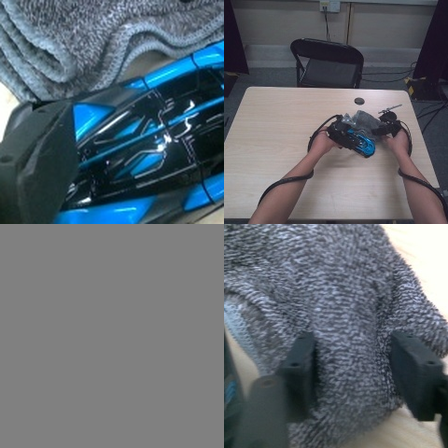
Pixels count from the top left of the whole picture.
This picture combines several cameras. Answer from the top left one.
**I'd like the distance from the camera to the glossy blue-and-black plastic toy car at pixel <188, 144>. Tell me briefly.**
The glossy blue-and-black plastic toy car at pixel <188, 144> is at a depth of 11.7 cm.

**What's the camera depth reading for point <157, 13>? Tell me briefly.**
From where the picture was taken, point <157, 13> is about 15.8 cm away.

**How far does point <43, 141> lie from the point of view of this shot? Tell me briefly.**
The range from the camera to point <43, 141> is 7.6 cm.

**Where along the depth axis is point <101, 211>, counting from the camera? Tell me briefly.**
Relative to the camera, point <101, 211> sits at a depth of 11.2 cm.

